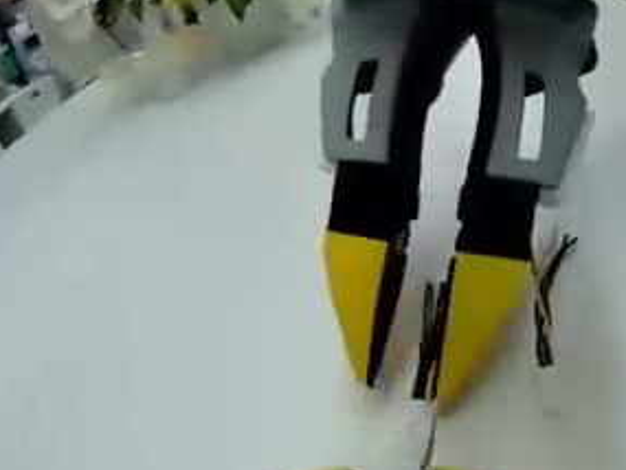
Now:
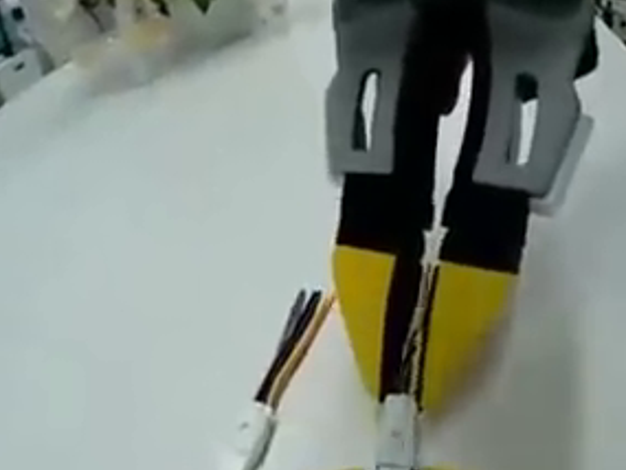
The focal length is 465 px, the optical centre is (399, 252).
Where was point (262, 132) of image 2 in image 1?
hidden
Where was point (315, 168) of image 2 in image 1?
hidden
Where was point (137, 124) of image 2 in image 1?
[187, 132]
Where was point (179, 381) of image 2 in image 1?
[307, 388]
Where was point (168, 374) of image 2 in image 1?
[292, 382]
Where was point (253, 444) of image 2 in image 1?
[419, 444]
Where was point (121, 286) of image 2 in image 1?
[213, 295]
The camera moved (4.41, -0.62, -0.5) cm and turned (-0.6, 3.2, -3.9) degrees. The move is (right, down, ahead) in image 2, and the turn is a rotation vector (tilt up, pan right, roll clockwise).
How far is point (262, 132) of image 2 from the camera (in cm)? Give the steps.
Same point in image 1: hidden, so can't triangulate
Depth by eye: about 34.3 cm
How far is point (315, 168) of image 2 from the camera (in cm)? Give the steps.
Same point in image 1: hidden, so can't triangulate
Depth by eye: about 29.0 cm
